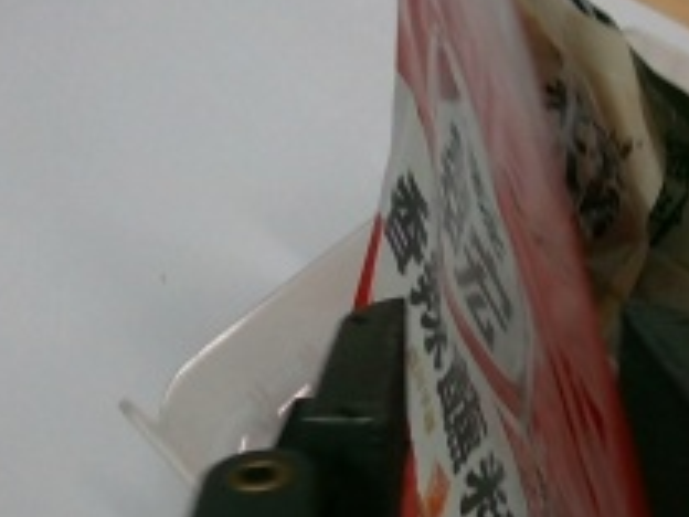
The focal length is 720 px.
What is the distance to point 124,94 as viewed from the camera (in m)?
0.41

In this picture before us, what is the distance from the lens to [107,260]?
342 millimetres

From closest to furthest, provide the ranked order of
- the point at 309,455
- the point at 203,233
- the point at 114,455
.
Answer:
1. the point at 309,455
2. the point at 114,455
3. the point at 203,233

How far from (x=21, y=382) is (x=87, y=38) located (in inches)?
8.73

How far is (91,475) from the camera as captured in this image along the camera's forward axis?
27.9 cm

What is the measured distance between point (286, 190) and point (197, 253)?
0.175 feet

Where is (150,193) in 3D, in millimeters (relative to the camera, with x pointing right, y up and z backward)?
(-91, 30, -365)

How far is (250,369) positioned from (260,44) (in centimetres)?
22.3

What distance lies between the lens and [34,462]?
0.933ft

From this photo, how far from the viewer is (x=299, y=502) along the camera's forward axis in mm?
65

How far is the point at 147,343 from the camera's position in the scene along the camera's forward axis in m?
0.31

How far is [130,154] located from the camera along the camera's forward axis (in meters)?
0.38

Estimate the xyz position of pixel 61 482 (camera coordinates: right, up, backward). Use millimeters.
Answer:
(-103, -83, -279)

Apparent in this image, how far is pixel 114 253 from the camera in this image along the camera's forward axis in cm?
34.4

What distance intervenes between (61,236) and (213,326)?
9.0 cm

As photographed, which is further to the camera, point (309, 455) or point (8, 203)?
point (8, 203)

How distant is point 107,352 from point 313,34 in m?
0.22

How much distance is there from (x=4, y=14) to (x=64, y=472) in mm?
299

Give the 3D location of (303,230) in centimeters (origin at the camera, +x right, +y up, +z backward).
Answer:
(-1.8, 1.3, -34.5)

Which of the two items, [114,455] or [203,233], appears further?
[203,233]

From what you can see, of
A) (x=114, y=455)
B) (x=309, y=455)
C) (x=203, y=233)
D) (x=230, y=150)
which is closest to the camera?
(x=309, y=455)

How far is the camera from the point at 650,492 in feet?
0.27

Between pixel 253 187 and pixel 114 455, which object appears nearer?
pixel 114 455
